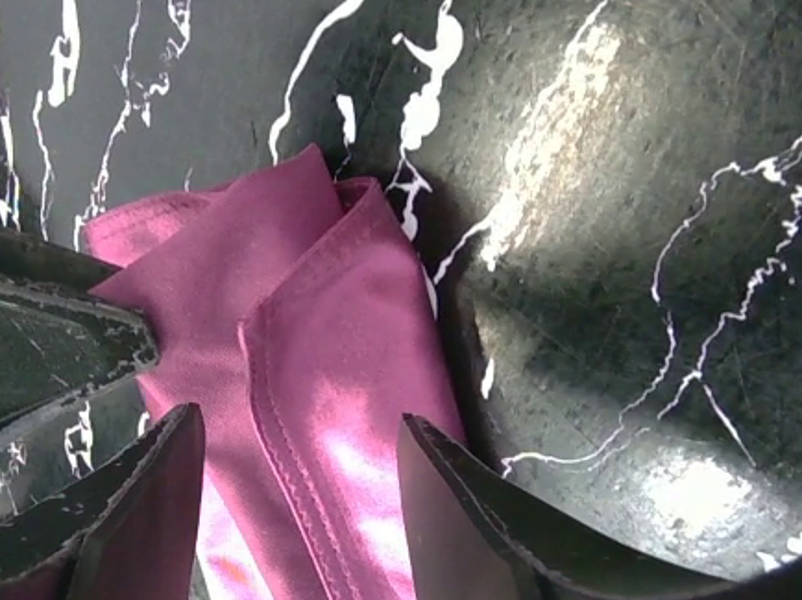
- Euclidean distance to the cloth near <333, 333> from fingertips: 2.2 centimetres.
